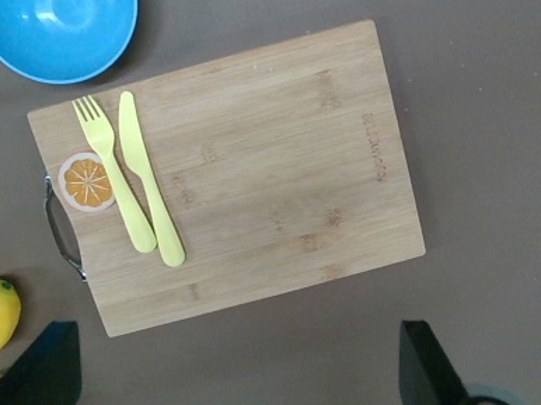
**how far sideways is the cutting board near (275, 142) from the tool tip**
Roughly 10 millimetres to the right for the cutting board.

**If we only count the gripper's forward direction, how far is the cutting board from the fingertips?**
Something like 346 millimetres.

**In its own camera frame, must the tool tip rise or drop to point straight at the cutting board?**
Looks like up.

